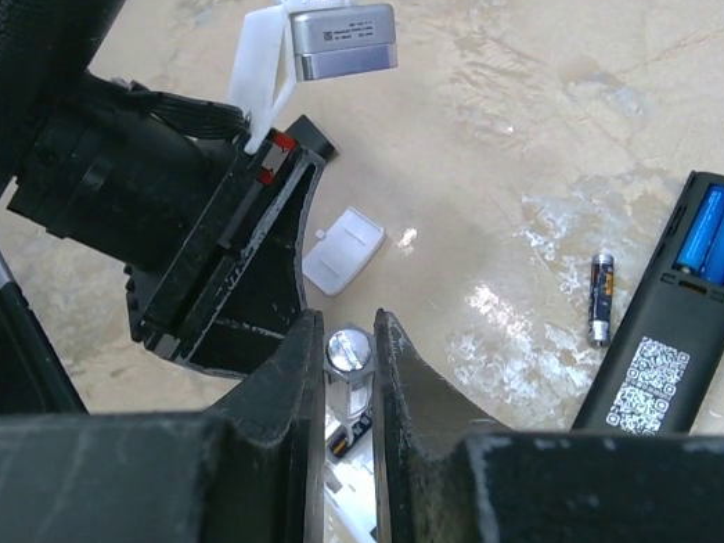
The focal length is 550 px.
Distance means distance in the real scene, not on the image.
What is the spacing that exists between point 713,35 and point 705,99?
41 millimetres

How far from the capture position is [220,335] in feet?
0.729

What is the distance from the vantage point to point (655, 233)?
0.853ft

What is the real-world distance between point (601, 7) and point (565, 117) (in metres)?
0.078

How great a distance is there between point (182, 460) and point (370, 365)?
8.5 cm

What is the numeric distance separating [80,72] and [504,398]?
0.216m

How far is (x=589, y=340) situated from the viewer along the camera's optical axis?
0.249 m

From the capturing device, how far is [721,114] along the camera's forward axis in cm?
27.0

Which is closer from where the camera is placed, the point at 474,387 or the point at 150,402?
the point at 474,387

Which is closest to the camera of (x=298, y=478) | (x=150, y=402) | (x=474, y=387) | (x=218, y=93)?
(x=298, y=478)

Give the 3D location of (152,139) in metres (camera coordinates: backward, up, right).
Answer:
(-0.191, 0.047, -0.074)

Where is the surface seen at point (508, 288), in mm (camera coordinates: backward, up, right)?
(-276, -9, 74)

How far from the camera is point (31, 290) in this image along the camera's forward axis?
15.74 inches

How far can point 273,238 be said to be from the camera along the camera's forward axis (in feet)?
0.716

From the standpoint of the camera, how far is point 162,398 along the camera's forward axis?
324mm

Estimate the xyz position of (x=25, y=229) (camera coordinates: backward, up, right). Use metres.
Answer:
(-0.429, 0.034, -0.269)

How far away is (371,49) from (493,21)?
0.182 m

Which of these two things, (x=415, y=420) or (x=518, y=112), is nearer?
(x=415, y=420)

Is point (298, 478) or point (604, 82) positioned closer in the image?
point (298, 478)

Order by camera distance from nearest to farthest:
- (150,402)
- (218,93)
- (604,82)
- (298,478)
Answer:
1. (298,478)
2. (604,82)
3. (150,402)
4. (218,93)

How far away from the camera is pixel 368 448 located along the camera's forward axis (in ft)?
0.854

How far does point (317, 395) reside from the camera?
0.095 metres

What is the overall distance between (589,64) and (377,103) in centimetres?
12.7
